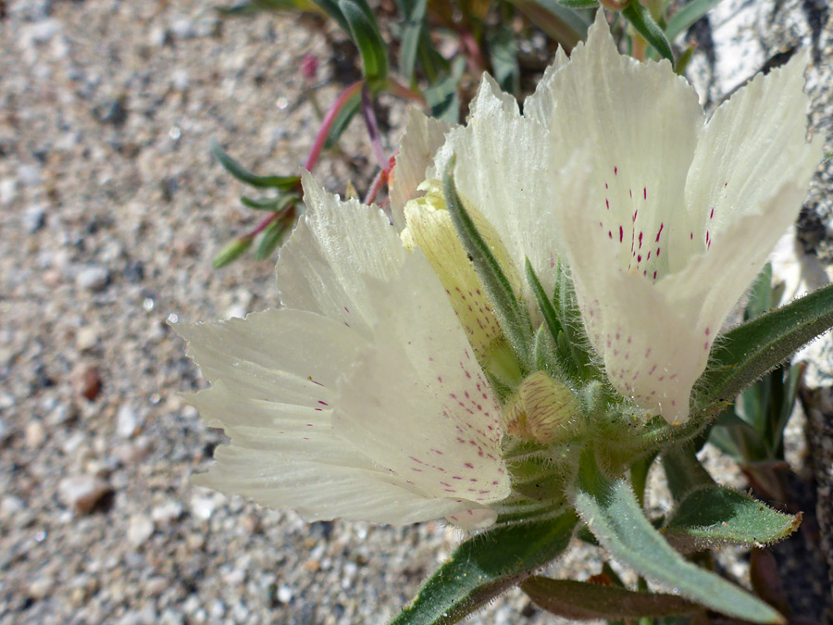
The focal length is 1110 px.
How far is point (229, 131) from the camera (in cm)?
24.3
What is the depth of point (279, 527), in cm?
19.2
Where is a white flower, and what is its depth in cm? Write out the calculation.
Pixel: (640, 200)
Endpoints: (485, 78), (743, 289)
Span in the image = sqrt((743 - 485)**2 + (289 - 78)**2) = 333 px
Real span ~ 3.2 cm
Depth = focal length * real span / span in the image = 1110 * 3.2 / 333 = 10.7 cm
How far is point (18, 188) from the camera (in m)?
0.246
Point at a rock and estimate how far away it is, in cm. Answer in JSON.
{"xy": [81, 492], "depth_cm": 20.3}
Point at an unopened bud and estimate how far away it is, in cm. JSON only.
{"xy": [541, 409], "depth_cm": 10.9}
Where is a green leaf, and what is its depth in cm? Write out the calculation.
Pixel: (491, 273)
Endpoints: (448, 164), (529, 368)
Span in the image = sqrt((529 - 448)**2 + (368 - 164)**2) = 219 px
Real span ~ 2.2 cm
Depth = focal length * real span / span in the image = 1110 * 2.2 / 219 = 11.2 cm
